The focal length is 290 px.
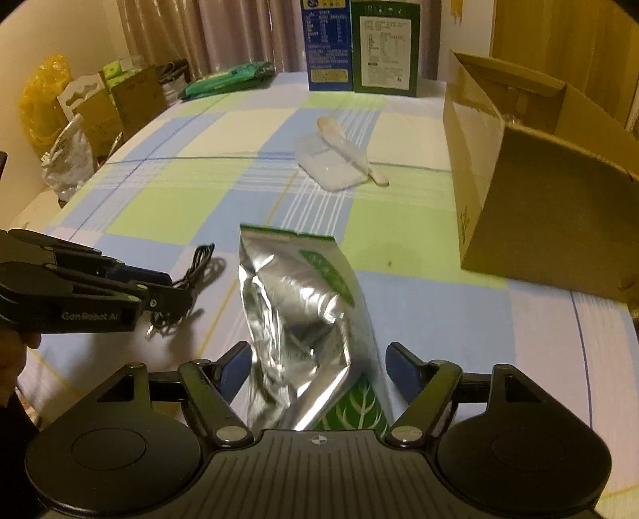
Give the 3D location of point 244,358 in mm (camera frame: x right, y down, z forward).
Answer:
(-30, 34, 118)

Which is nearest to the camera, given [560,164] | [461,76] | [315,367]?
[315,367]

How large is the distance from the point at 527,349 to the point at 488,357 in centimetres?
3.6

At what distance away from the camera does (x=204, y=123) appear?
480 mm

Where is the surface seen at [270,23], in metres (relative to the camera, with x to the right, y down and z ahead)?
(-0.235, -1.261, 1.083)

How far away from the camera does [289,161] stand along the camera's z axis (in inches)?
14.09

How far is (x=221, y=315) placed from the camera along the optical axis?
21.9 cm

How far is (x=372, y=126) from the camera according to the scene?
0.406 m

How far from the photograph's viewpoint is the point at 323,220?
281 mm

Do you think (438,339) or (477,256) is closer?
(438,339)

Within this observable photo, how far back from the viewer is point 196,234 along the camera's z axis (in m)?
0.284

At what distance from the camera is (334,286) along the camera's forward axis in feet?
0.386

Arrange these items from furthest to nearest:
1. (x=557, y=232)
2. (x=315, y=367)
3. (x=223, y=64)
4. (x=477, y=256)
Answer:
(x=223, y=64), (x=477, y=256), (x=557, y=232), (x=315, y=367)

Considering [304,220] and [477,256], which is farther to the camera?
[304,220]

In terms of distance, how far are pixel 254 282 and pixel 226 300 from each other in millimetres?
107

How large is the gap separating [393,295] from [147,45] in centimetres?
211.5

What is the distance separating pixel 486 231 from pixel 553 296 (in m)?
0.097

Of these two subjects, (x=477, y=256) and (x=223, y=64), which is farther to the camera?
(x=223, y=64)

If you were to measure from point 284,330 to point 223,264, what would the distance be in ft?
0.524

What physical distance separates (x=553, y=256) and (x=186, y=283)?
0.293 m

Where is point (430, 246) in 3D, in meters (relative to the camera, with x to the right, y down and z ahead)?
(0.099, -0.026, 0.249)

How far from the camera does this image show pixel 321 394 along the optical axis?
99 millimetres

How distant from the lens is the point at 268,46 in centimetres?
118.4
